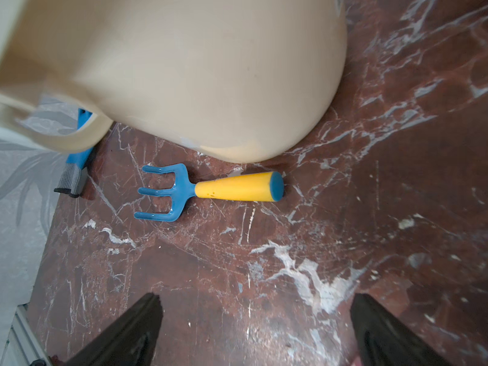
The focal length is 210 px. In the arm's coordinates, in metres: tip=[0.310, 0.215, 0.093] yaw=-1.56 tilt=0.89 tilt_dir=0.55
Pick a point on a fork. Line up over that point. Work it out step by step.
Fork: pixel (210, 191)
Spot straight below the gripper: (313, 277)
Offset right in the image ≈ -0.100 m
Offset up in the image ≈ 0.075 m
Image right, in the arm's axes = (cos(yaw), sin(yaw)) = (cos(-1.56), sin(-1.56)) = (0.011, -1.000)
Image up, in the arm's axes = (-sin(yaw), cos(yaw)) = (1.000, 0.011)
Move = offset right × image right + offset up × image up = -0.100 × (0.011, -1.000) + 0.075 × (1.000, 0.011) = (0.074, 0.101) m
Target = tip + move = (0.310, 0.215) + (0.074, 0.101) = (0.384, 0.316) m
Length of the move = √(0.074² + 0.101²) = 0.125 m
Lined up before moving (within 0.02 m)? 0.125 ≥ 0.02, so no
